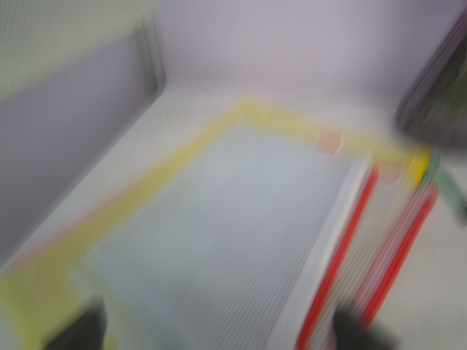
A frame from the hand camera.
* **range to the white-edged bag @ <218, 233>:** 21 centimetres
